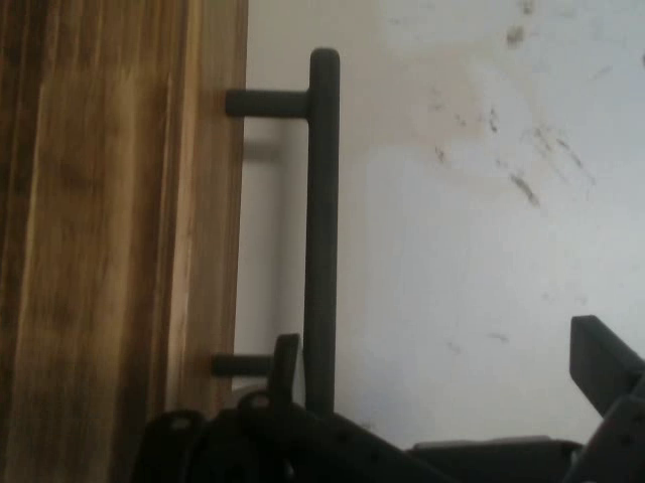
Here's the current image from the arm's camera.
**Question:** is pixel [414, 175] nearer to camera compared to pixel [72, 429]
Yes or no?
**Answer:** No

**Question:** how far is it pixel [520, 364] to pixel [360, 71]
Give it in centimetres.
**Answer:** 19.2 centimetres

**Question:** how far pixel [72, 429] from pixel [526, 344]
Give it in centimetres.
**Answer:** 23.6 centimetres

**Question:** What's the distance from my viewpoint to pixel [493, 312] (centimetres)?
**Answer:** 34.1 centimetres

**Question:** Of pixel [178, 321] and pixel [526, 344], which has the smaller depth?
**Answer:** Pixel [178, 321]

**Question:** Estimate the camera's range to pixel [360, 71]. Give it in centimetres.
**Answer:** 36.5 centimetres

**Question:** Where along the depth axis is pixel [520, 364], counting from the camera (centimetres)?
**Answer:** 33.6 centimetres

